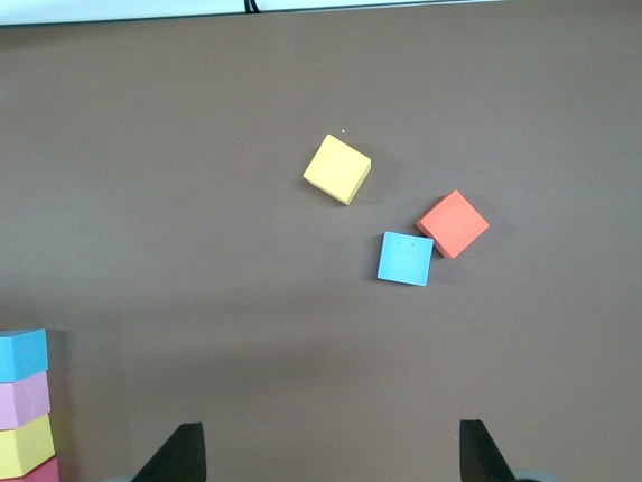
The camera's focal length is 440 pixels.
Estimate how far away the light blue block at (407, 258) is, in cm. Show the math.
Real span ≈ 5.9 cm
Edge pixels: (381, 254), (429, 262)
Span in the image = √((429 − 381)² + (262 − 254)²) = 49 px
Depth = focal length × real span ÷ span in the image = 440 × 5.9 ÷ 49 = 53.0 cm
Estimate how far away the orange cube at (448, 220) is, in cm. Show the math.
Real span ≈ 6.3 cm
Edge pixels: (435, 206), (470, 244)
Span in the image = √((470 − 435)² + (244 − 206)²) = 52 px
Depth = focal length × real span ÷ span in the image = 440 × 6.3 ÷ 52 = 53.3 cm
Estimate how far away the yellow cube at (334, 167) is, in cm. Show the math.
Real span ≈ 6.5 cm
Edge pixels: (315, 156), (361, 183)
Span in the image = √((361 − 315)² + (183 − 156)²) = 53 px
Depth = focal length × real span ÷ span in the image = 440 × 6.5 ÷ 53 = 54.0 cm
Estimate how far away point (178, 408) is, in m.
0.61
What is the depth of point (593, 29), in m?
0.57
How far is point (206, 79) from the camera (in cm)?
58.3
